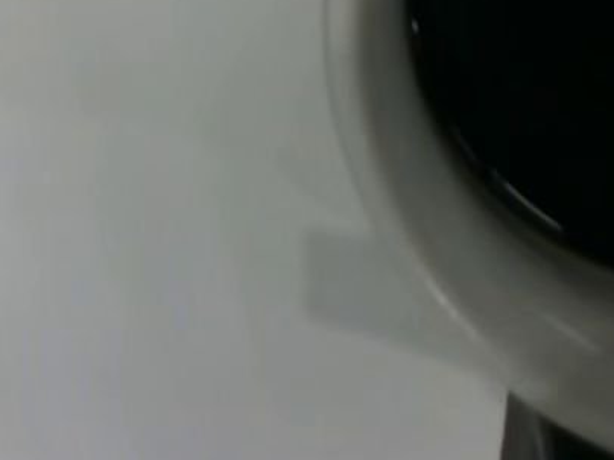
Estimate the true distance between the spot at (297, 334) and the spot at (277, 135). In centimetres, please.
It's about 5.0 centimetres.
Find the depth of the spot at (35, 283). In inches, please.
Close to 9.2 inches.
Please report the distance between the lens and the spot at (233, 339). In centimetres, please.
Approximately 22.5 centimetres.
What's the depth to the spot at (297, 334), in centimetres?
That's 21.9 centimetres.
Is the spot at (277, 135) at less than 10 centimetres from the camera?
no
